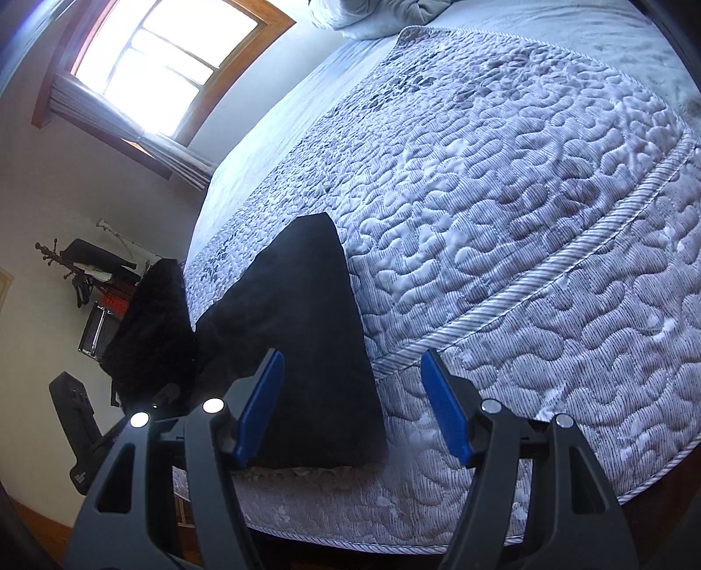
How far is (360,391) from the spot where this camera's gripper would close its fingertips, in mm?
53

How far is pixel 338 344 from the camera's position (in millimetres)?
185

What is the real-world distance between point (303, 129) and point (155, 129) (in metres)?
1.920

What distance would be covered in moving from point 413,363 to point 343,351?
0.173ft

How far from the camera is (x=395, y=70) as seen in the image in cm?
42.4

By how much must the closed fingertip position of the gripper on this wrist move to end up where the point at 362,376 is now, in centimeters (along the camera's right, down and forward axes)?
(0.6, 2.5, 5.0)

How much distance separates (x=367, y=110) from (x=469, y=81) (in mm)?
223

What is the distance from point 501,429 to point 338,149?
1.490 ft

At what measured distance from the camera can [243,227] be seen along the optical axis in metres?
0.611

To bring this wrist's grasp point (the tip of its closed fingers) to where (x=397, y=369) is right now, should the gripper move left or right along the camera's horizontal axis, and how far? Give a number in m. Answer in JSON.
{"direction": "right", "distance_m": 0.033}

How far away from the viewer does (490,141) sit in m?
0.194

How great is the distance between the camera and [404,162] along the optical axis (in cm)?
26.8

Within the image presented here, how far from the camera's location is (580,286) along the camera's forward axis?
0.122m

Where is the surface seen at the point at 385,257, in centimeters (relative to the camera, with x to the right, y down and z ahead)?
(2.9, -2.7, 23.7)

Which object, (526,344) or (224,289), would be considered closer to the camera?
(526,344)

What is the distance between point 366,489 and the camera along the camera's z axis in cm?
16.2

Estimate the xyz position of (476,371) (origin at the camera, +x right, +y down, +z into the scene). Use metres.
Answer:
(0.080, 0.054, 0.155)

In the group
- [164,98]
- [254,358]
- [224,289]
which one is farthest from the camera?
[164,98]

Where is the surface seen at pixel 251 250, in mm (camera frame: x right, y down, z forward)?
(-193, -72, 485)

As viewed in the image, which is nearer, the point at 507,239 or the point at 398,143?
the point at 507,239

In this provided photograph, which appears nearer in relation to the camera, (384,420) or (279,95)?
(384,420)

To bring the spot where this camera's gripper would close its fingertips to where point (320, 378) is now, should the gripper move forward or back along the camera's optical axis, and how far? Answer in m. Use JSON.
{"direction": "forward", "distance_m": 0.040}

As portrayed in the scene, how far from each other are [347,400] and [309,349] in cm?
4.4

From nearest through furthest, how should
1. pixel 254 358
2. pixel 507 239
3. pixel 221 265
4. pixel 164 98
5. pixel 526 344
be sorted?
pixel 526 344 < pixel 507 239 < pixel 254 358 < pixel 221 265 < pixel 164 98

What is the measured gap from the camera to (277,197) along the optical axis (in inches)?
20.71

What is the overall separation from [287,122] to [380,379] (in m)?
0.997

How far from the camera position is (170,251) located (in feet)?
7.980
